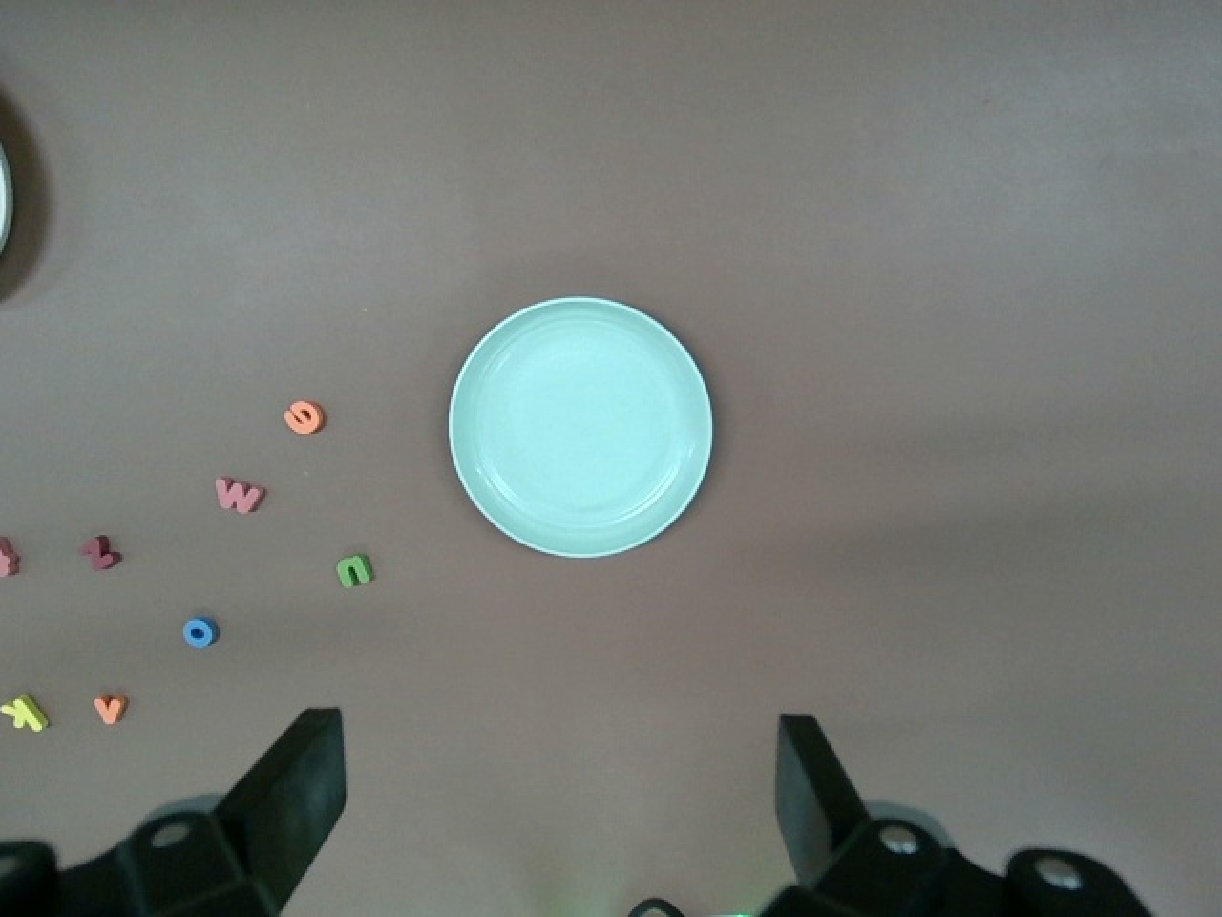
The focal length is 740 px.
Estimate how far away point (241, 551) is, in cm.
61.1
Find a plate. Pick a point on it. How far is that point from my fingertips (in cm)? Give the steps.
Where the fingertips would meet: pixel (567, 730), depth ≈ 16.4 cm
Plate: pixel (579, 405), depth ≈ 57.1 cm
Forward = object depth - fingertip depth = 57.1 - 16.4 = 40.7 cm
Right of the fingertips ≈ -1.7 cm
Down from the fingertips ≈ -10.2 cm
Straight-line distance = sqrt(forward^2 + right^2 + down^2) = sqrt(40.7^2 + (-1.7)^2 + (-10.2)^2) = 42.0 cm
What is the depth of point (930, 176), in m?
0.535
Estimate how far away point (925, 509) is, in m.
0.588
